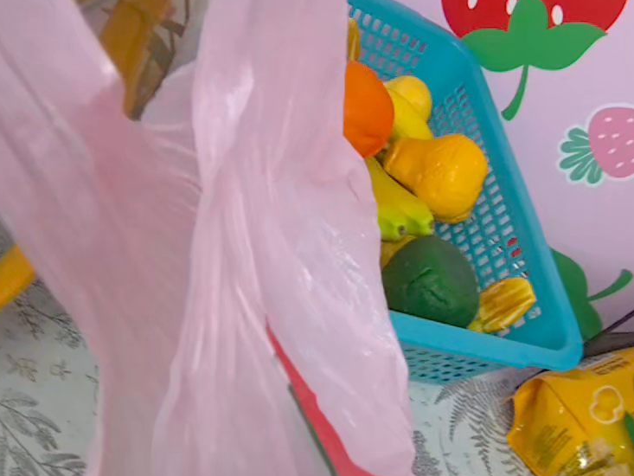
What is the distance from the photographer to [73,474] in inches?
11.50

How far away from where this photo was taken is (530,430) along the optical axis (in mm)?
426

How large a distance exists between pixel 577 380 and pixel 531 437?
53 mm

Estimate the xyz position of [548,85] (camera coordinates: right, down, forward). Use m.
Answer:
(0.226, -0.136, 0.571)

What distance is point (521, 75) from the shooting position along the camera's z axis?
1.908ft

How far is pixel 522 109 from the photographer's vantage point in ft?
1.94

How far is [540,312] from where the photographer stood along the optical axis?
410 millimetres

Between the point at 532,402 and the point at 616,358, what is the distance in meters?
0.08

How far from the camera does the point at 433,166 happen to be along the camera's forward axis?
1.518 ft

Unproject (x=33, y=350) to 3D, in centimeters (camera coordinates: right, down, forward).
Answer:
(-15.5, 5.9, 32.1)

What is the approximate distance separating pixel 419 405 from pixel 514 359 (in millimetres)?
111

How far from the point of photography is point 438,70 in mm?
591

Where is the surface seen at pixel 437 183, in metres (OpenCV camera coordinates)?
(0.096, -0.038, 0.461)

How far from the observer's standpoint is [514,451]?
44.6 cm

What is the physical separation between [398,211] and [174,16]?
0.26 meters

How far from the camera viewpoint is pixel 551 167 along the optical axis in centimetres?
59.5

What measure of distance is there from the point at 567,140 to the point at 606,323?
0.635 feet

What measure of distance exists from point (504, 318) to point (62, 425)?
0.945 ft
